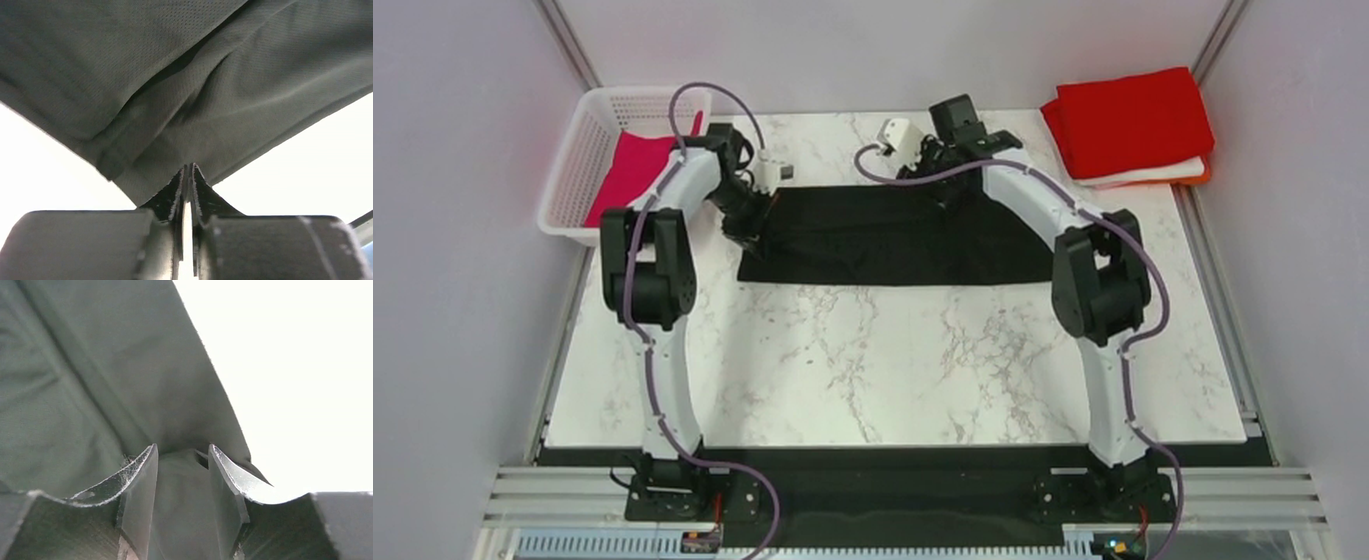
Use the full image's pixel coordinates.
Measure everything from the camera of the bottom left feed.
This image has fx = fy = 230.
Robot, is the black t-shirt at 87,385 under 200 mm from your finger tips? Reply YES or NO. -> YES
